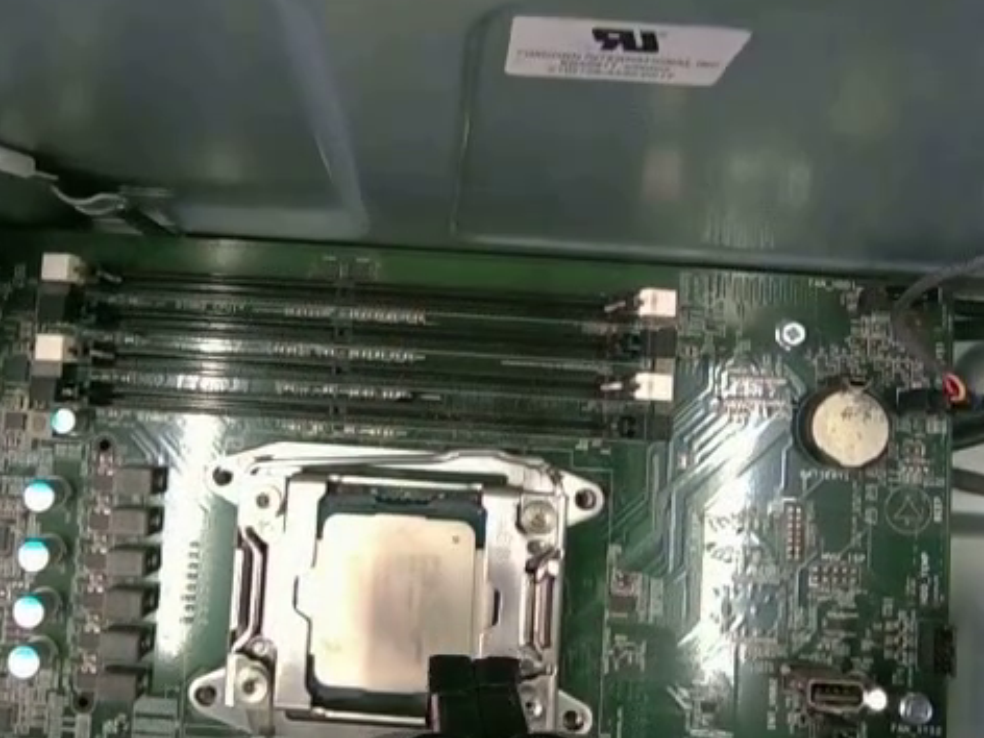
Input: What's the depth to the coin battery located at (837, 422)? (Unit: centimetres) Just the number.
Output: 20.9
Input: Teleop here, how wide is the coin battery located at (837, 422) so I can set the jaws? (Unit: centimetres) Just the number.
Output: 2.4
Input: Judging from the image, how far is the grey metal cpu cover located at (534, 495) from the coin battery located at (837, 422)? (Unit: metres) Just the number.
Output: 0.079
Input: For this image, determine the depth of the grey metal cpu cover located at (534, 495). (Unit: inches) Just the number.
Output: 8.2
